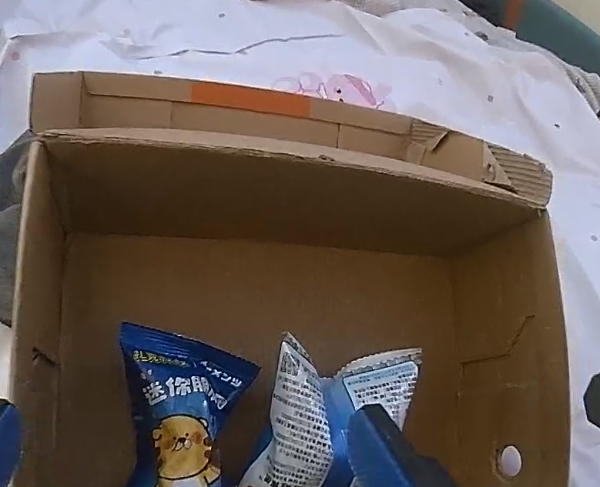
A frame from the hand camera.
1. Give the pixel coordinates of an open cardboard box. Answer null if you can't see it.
<511, 327>
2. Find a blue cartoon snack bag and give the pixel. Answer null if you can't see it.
<180, 435>
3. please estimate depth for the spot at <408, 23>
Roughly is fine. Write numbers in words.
eight hundred fifty-three millimetres
